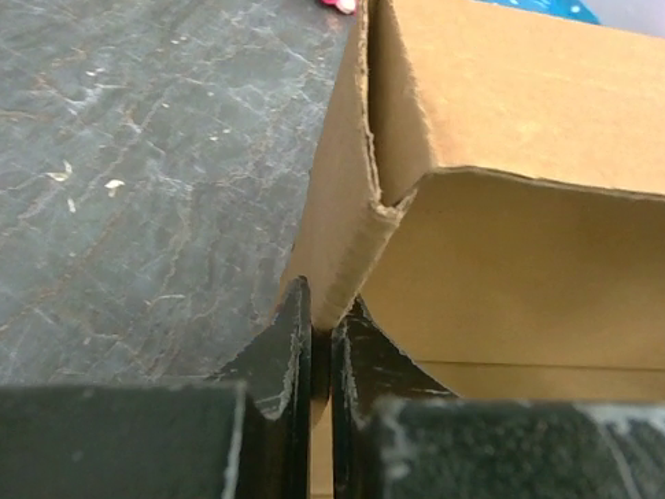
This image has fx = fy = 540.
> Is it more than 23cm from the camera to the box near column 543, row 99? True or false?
False
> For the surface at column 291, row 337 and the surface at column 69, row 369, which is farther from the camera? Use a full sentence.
For the surface at column 291, row 337 versus the surface at column 69, row 369, the deeper object is the surface at column 69, row 369.
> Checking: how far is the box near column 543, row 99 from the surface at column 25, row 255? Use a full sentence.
A straight line from the box near column 543, row 99 to the surface at column 25, row 255 would be 21.8cm long.
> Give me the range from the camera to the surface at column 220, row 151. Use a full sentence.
Along the camera's viewing axis, the surface at column 220, row 151 is 29.9cm out.
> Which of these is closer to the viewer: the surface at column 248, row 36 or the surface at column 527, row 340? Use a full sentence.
In the comparison between the surface at column 248, row 36 and the surface at column 527, row 340, the closer to the camera is the surface at column 527, row 340.
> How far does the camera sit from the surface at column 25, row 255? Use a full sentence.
From the viewpoint of this photo, the surface at column 25, row 255 is 22.9cm away.
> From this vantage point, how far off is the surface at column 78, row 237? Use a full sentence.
The image puts the surface at column 78, row 237 at a depth of 24.2cm.
